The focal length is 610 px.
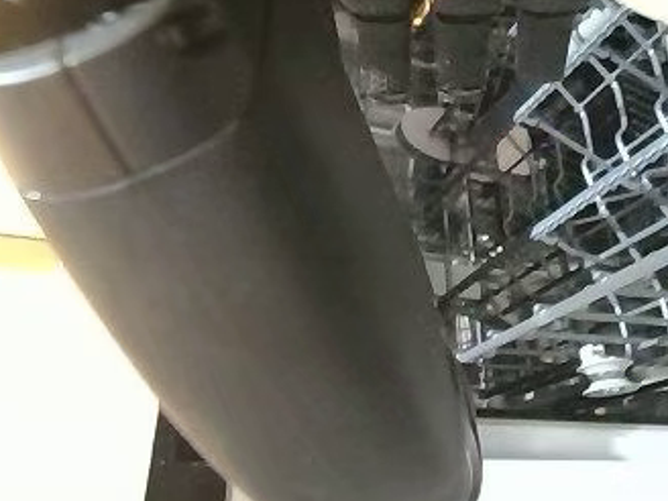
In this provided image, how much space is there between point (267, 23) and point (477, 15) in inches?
3.26

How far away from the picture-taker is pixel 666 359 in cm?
32.3

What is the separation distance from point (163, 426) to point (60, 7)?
0.198 meters

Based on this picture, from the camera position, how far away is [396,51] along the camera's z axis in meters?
0.141

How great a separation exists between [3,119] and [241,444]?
0.037 m

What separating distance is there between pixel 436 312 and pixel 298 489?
2.4 centimetres

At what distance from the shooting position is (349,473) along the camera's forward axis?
0.226 ft

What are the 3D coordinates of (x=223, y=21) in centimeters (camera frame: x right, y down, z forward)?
(-0.8, -1.6, 4.5)

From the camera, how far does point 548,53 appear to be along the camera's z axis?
134 mm

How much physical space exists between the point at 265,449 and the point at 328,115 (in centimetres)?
3.5

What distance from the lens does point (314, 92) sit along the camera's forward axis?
0.171ft

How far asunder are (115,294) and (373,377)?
26 mm

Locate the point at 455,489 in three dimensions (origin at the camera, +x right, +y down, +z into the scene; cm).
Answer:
(1.6, 3.1, 8.1)

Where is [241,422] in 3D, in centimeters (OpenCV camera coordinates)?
(-0.9, 1.7, 6.4)

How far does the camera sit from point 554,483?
27.5 centimetres

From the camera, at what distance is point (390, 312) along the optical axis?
63 mm

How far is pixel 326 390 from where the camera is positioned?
0.062 meters

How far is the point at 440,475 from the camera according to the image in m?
0.077
